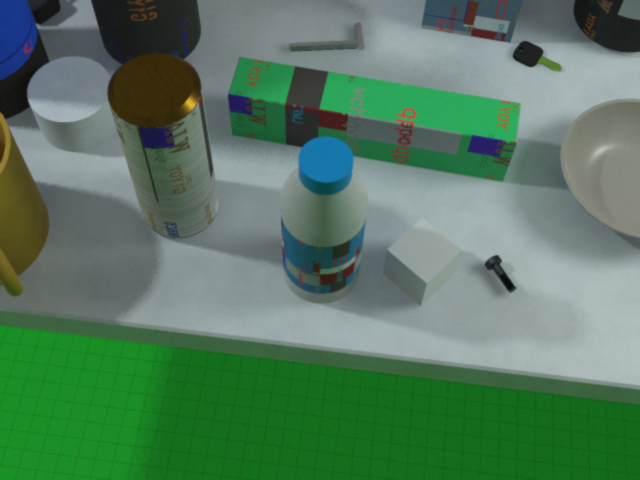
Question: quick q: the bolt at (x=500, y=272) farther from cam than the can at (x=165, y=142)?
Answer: yes

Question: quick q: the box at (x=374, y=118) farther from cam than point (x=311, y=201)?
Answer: yes

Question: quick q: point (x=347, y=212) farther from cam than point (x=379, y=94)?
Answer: no

